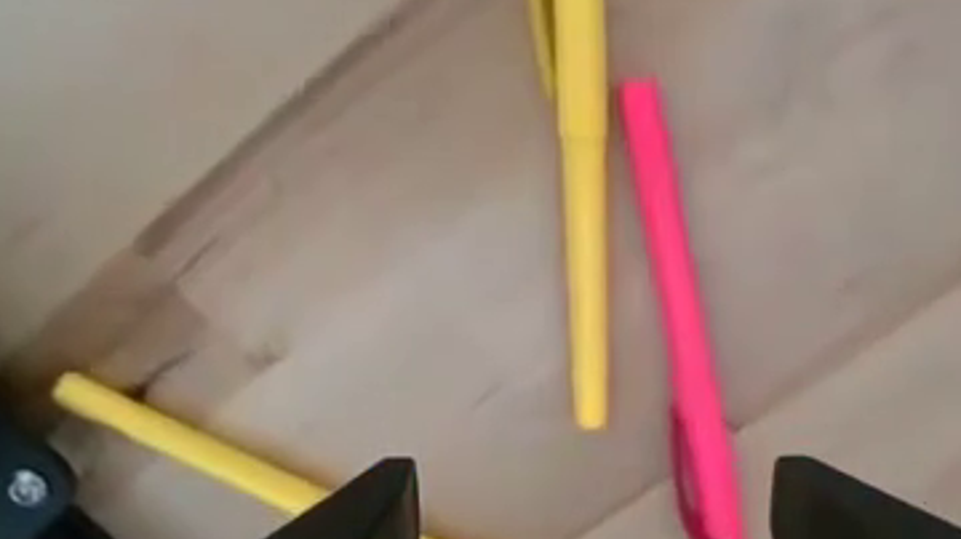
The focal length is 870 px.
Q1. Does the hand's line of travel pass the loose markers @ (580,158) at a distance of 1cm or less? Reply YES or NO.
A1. NO.

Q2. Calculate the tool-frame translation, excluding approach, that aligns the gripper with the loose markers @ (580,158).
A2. 0.2cm to the right, then 3.0cm up.

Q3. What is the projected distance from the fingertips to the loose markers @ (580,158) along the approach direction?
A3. 10.4cm.

